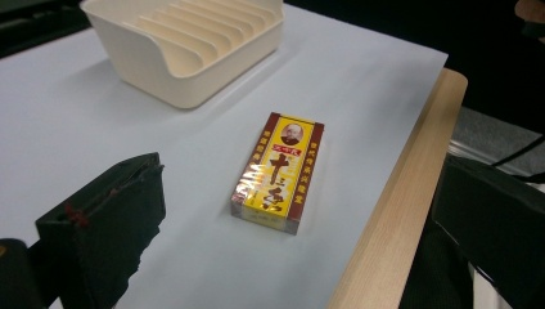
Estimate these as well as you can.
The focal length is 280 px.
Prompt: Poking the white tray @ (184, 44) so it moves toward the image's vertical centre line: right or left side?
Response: left

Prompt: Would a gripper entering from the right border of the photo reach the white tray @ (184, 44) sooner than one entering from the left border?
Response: no

